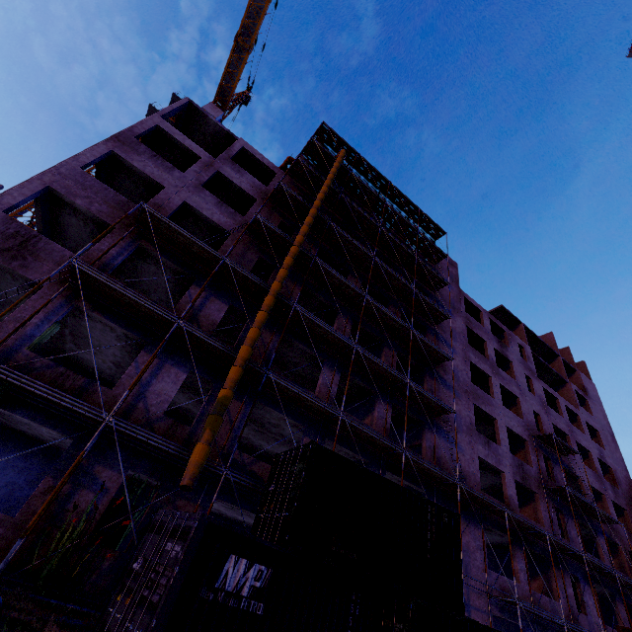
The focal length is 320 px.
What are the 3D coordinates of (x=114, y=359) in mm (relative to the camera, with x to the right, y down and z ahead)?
(-10235, 2227, 16016)

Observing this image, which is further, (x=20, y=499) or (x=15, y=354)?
(x=20, y=499)

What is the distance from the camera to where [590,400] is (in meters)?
38.9

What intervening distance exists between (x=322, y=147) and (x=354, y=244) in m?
9.44

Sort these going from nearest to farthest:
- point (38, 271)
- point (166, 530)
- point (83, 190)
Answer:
point (166, 530), point (38, 271), point (83, 190)

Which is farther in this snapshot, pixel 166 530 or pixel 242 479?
pixel 242 479

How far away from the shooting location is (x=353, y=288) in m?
19.5

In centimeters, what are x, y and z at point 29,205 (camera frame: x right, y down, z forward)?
(-2092, -803, 2305)

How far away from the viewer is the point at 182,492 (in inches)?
436

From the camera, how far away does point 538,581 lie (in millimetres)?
21047

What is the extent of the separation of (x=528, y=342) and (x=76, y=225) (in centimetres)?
4649

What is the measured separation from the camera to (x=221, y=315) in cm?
1516

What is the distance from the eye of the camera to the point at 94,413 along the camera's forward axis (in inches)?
366

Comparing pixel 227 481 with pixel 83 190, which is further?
pixel 83 190

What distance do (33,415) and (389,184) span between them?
29.5 meters

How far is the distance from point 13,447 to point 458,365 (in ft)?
91.1

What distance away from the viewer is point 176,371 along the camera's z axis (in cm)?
1280

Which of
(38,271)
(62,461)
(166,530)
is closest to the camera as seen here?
(166,530)

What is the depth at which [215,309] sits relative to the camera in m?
15.1

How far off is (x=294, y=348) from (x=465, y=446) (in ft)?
44.1

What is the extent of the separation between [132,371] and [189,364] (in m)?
2.07

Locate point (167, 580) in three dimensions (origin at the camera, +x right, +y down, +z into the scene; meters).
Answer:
(-2.78, 4.94, 5.91)

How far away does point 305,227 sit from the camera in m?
18.0
